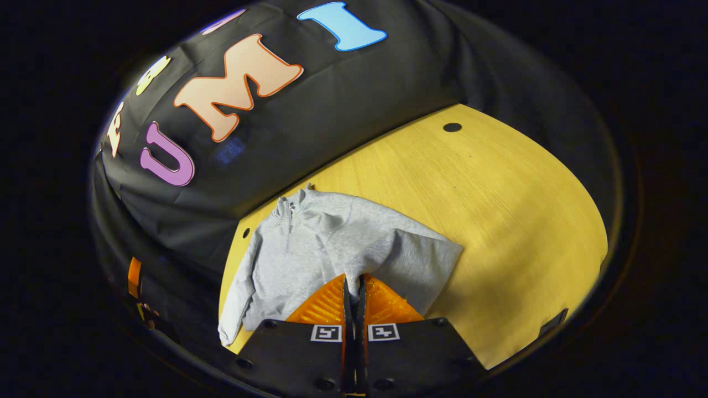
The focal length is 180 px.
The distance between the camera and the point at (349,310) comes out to 0.086 meters.
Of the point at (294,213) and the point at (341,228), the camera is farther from the point at (294,213).
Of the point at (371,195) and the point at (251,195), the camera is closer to the point at (371,195).
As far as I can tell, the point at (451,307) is 0.187 meters from the camera.
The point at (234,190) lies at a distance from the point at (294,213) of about 0.322 meters.
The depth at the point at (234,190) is 0.597 meters.
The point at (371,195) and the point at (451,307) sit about 0.315 meters from each other.
